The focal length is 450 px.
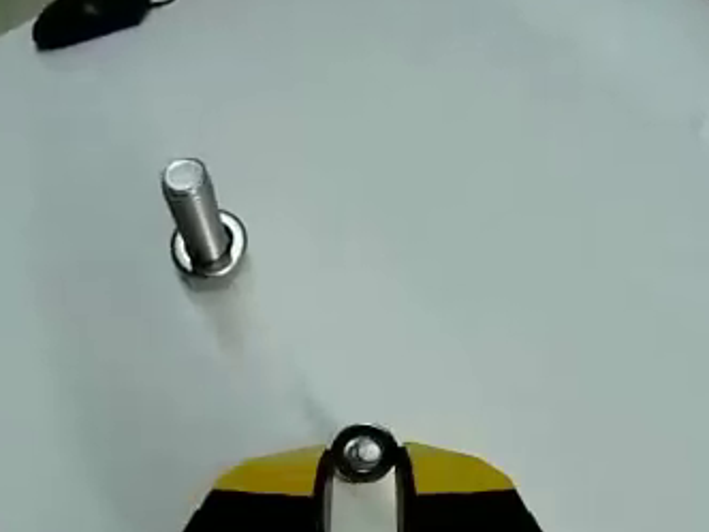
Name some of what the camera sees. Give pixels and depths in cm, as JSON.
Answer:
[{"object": "washer", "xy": [366, 456], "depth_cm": 12.2}, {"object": "stud", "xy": [197, 214], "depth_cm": 16.7}]

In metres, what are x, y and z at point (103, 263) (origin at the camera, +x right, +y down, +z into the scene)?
(-0.130, 0.000, 0.208)

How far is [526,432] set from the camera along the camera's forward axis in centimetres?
18.9

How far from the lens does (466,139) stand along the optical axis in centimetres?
27.1

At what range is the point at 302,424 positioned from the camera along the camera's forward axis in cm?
18.4

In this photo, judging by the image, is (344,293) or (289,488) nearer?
(289,488)

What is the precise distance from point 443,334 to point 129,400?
149 mm

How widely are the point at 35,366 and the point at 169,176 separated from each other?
12.5 cm

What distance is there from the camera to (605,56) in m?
0.353

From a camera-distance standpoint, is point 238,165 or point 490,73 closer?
point 238,165

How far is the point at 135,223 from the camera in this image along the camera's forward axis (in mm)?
222

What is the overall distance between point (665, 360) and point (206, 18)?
411 millimetres

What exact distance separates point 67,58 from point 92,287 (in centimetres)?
22.4

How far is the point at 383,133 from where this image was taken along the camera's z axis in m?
0.267

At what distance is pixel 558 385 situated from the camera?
201 millimetres

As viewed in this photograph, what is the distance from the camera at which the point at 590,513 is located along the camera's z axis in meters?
0.171

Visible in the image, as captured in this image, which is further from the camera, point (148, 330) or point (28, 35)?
point (28, 35)

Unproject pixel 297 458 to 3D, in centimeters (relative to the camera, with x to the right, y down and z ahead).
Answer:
(-1.3, 4.5, 9.9)
